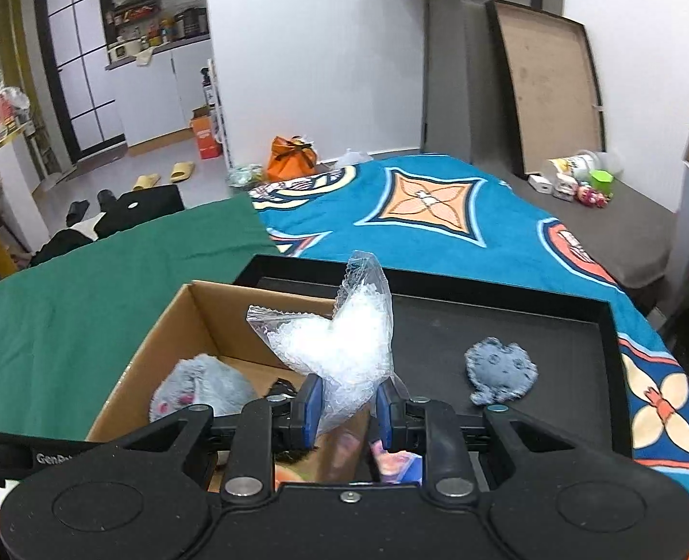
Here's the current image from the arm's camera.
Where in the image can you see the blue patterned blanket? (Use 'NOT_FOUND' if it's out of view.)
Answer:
(437,210)
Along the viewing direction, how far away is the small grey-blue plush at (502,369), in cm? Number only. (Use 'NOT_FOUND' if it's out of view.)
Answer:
27.7
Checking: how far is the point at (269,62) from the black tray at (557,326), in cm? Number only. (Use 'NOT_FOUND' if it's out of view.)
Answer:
136.4
